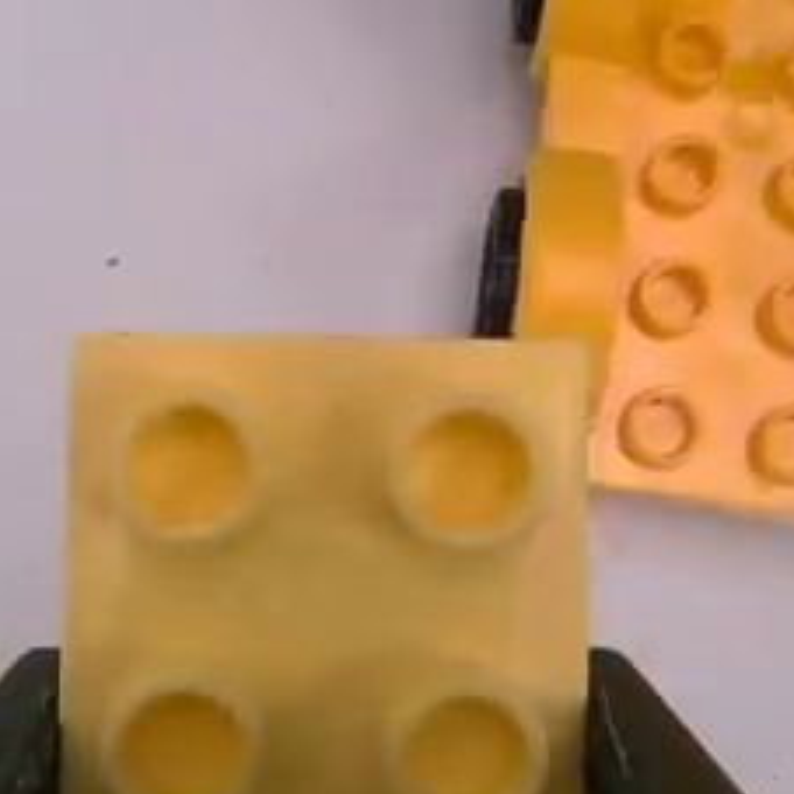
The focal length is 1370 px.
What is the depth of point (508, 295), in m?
0.175
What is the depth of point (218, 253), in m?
0.195
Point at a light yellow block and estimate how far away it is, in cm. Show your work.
Position in the image: (327, 533)
Edges: (64, 681), (581, 689)
Size in the image = sqrt((581 - 64)^2 + (689 - 681)^2) = 517 px
True size ≈ 3.1 cm
Depth = focal length * true size / size in the image = 1370 * 3.1 / 517 = 8.2 cm
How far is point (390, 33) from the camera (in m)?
0.201
